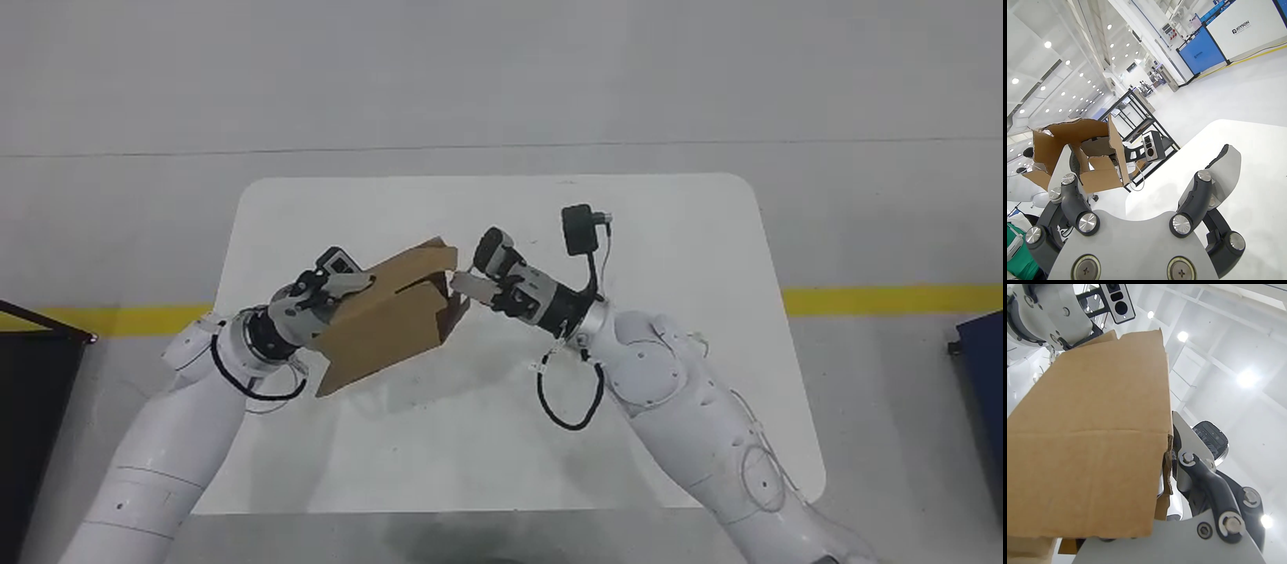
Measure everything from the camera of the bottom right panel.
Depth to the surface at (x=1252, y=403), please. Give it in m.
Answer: 5.750 m
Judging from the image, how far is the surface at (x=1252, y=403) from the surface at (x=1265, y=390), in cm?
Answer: 66.8 cm
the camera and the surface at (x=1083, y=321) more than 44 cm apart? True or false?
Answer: false
